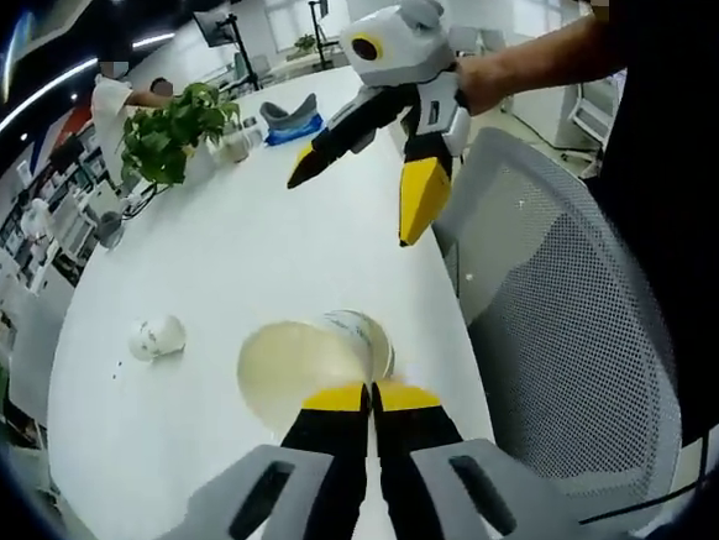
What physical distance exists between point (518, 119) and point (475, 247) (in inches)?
112.78

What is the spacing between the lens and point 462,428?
0.215 m

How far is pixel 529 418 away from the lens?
20.2 cm

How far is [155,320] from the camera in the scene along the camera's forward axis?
0.973 feet

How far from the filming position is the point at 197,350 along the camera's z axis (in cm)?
32.2

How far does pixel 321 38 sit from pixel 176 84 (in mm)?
3980

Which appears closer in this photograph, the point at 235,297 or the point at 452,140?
the point at 452,140

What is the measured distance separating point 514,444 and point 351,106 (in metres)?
0.395

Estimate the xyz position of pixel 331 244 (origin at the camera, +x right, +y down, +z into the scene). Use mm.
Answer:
(-42, -39, 395)

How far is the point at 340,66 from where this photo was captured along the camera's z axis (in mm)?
2473

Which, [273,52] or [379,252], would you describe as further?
[273,52]

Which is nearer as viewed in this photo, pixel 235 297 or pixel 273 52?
pixel 235 297

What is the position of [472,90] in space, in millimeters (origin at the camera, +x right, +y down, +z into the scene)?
(97, -153, 170)

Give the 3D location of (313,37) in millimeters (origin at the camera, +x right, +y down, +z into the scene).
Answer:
(-774, -3655, 2859)

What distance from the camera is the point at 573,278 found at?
18.7cm

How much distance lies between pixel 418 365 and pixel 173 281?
1.522 feet

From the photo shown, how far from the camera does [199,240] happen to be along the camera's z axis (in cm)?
47.8

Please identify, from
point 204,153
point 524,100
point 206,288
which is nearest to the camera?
point 206,288

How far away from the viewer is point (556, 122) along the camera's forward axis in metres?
1.459

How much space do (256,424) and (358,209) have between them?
1.169 ft

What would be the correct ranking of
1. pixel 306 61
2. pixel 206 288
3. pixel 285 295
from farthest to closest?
pixel 306 61
pixel 206 288
pixel 285 295

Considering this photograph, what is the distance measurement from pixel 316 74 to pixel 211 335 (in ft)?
5.739

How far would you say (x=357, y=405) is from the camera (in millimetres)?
86
